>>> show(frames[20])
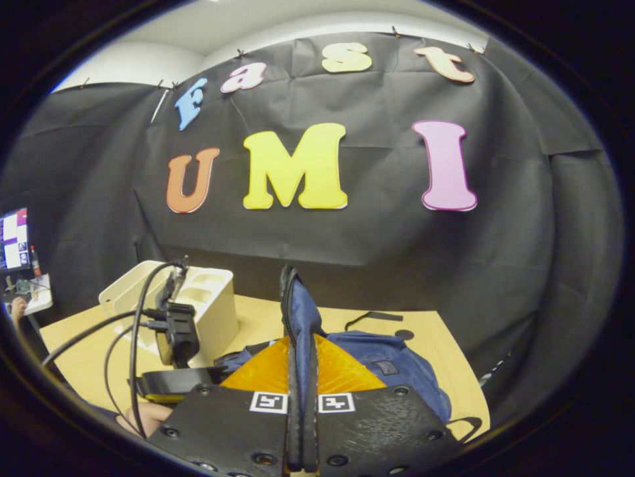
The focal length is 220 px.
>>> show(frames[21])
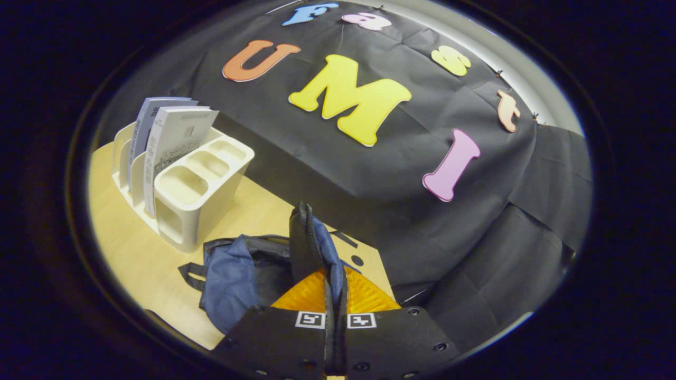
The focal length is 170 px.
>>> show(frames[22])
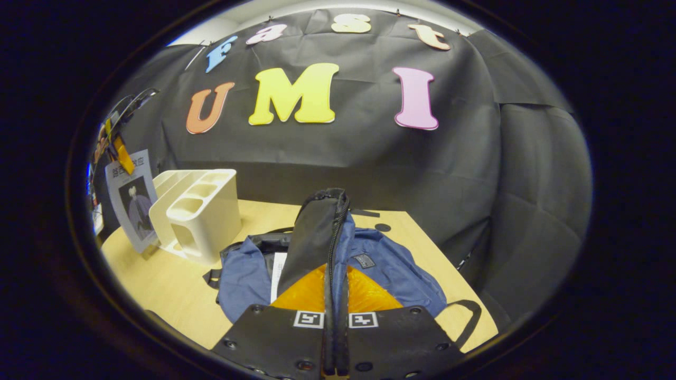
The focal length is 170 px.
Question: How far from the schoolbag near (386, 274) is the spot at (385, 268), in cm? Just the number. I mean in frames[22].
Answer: 1.6

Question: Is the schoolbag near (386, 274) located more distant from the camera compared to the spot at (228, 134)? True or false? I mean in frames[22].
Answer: False

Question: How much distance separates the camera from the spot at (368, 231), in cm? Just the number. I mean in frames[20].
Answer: 60.7

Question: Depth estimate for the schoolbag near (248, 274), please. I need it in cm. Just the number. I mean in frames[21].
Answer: 28.1

